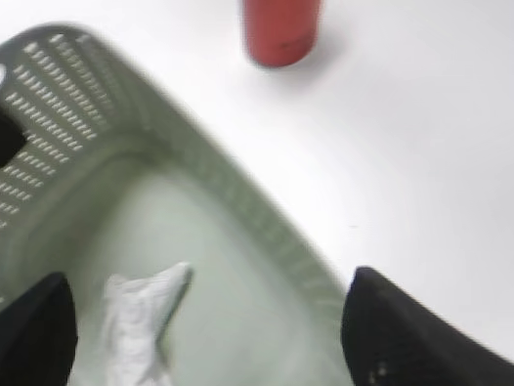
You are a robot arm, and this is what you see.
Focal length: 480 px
Tell me how far into the scene the basket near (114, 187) sits, measured from the camera.
(A) 149 cm
(B) 71 cm
(C) 34 cm
C
Left or right: which way must the jaws travel to line up with the basket?
(A) left
(B) right
A
